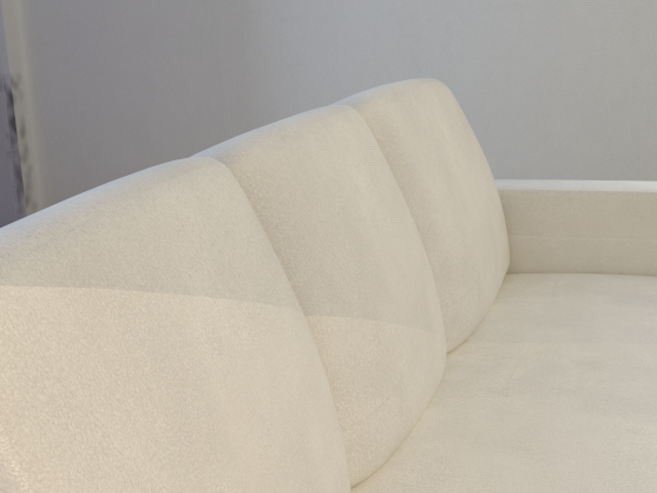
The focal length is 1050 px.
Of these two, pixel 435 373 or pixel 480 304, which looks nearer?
pixel 435 373

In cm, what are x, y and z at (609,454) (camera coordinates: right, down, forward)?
(40, 30, 151)

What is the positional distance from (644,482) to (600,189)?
45.4 inches

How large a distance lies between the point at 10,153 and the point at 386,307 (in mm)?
3738

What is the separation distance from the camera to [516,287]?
2.40 meters

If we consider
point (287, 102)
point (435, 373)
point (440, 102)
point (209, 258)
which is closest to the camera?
point (209, 258)

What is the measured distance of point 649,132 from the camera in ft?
13.6

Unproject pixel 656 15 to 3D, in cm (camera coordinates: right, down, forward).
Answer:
(121, -85, 405)

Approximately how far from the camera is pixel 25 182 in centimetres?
498

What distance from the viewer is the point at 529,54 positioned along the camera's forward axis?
4.22 metres

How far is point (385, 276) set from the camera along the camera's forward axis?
5.29 ft

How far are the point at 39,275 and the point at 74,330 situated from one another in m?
0.06

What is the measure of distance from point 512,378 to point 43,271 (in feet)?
3.62

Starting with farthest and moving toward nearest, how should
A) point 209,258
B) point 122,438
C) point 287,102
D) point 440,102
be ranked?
point 287,102
point 440,102
point 209,258
point 122,438

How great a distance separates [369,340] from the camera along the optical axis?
1.50 metres

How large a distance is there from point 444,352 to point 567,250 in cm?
77

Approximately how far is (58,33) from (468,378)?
3.59 m

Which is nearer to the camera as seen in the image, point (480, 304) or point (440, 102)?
point (480, 304)

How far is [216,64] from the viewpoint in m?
4.65

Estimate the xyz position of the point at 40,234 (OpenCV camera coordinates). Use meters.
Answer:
(-0.27, -0.01, 0.95)

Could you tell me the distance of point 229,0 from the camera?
15.0ft

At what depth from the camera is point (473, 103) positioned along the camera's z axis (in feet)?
14.2

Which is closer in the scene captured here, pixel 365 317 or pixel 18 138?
pixel 365 317
